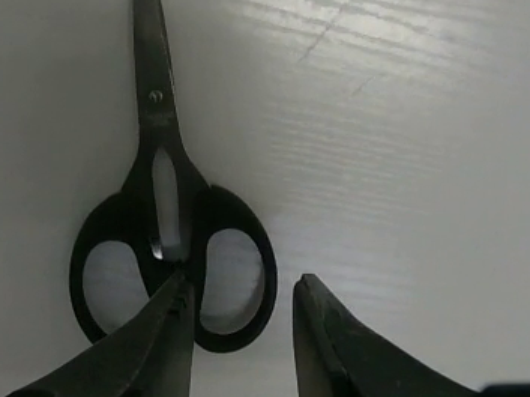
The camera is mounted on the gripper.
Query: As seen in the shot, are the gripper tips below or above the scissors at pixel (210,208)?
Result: In the shot, the gripper tips are below the scissors at pixel (210,208).
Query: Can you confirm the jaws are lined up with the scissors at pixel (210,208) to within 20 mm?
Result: yes
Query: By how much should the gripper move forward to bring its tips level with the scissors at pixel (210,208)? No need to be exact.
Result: I'd say 24 mm.
